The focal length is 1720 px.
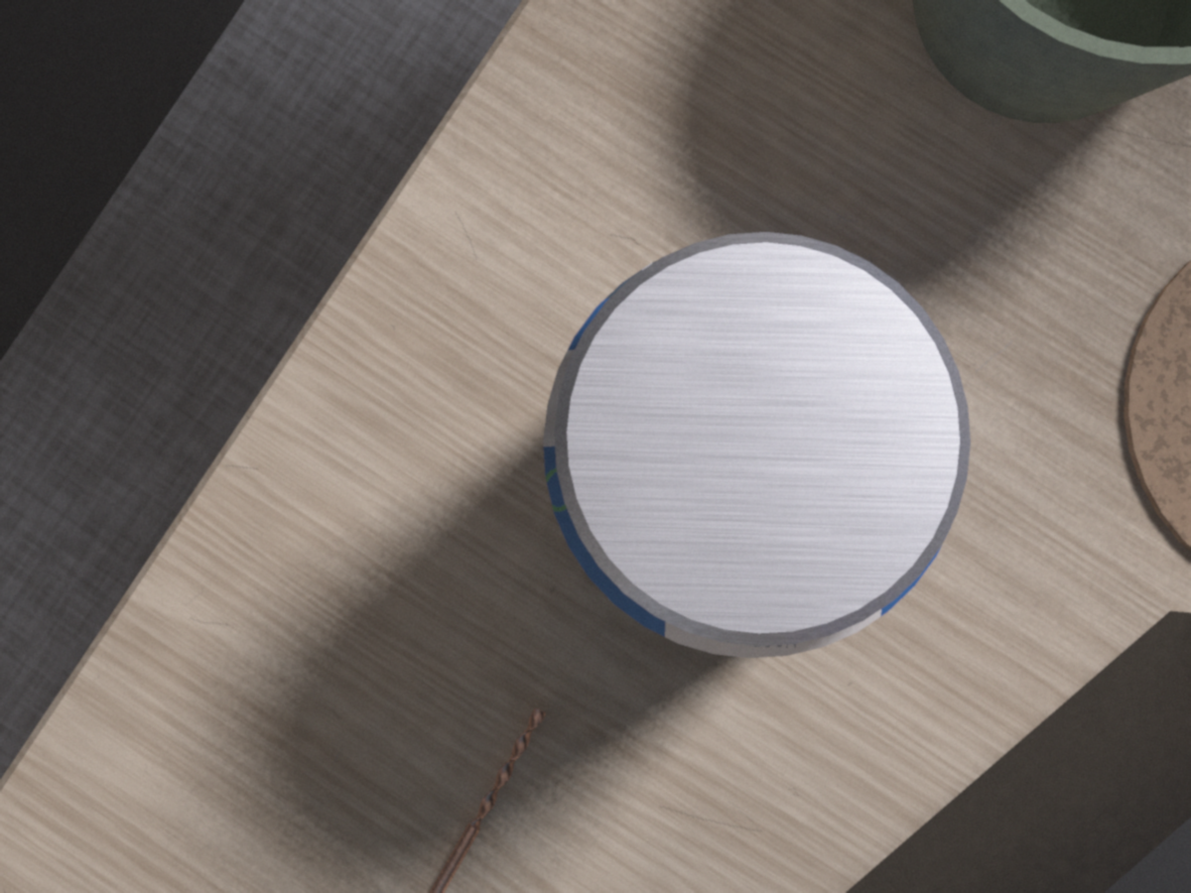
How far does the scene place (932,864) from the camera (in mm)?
354

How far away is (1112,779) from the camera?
1.033ft

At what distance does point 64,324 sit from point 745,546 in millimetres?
1022

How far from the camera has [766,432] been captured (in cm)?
25.9

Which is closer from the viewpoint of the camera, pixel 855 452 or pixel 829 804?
pixel 855 452

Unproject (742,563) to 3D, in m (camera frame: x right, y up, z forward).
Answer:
(0.022, -0.017, 0.258)

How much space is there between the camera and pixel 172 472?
1187 mm

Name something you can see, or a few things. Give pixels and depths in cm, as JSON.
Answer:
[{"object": "jar", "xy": [756, 445], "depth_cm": 25.9}]

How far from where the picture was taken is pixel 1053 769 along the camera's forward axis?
349mm

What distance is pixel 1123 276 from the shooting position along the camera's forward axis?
395 millimetres

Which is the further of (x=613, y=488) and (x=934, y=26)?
(x=934, y=26)

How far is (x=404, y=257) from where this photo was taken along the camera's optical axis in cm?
40.0

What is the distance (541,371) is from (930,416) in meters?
0.15

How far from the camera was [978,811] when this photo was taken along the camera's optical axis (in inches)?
14.33

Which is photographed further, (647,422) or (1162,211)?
(1162,211)

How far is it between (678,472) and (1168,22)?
205mm

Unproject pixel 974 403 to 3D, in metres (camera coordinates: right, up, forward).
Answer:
(0.087, 0.010, 0.394)

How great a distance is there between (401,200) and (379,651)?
0.10 metres
